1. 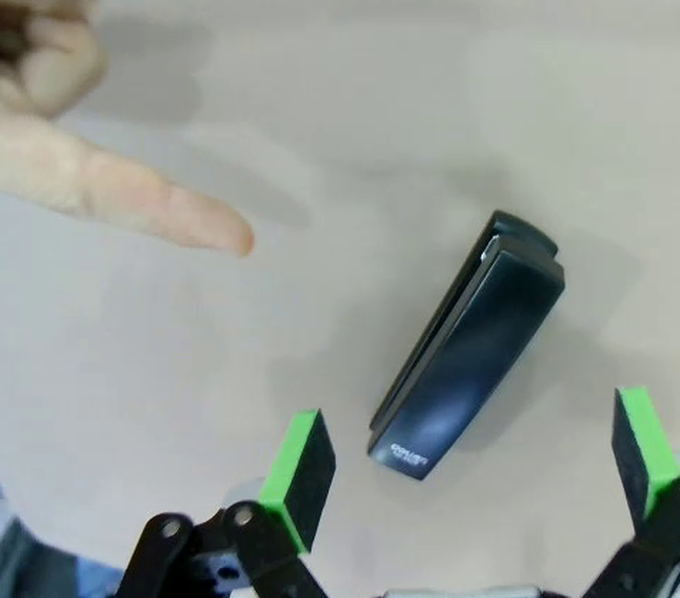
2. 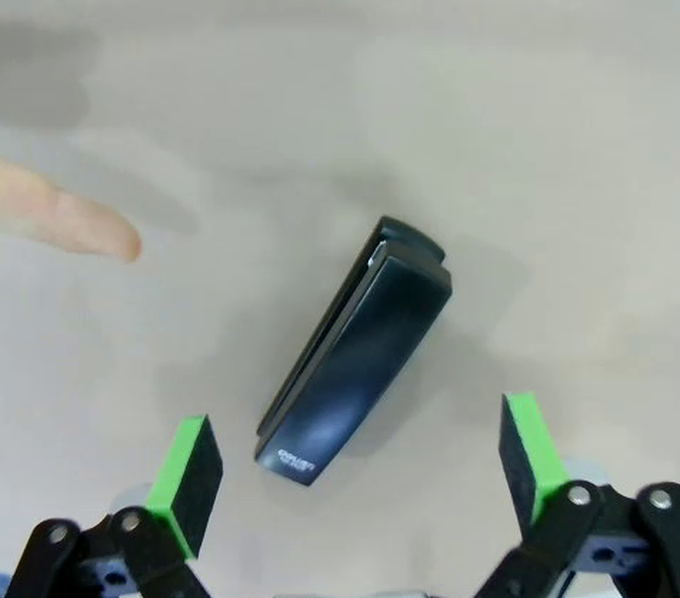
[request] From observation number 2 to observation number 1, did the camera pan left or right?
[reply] Left.
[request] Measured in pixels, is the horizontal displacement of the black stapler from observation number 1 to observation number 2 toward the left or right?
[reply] Left.
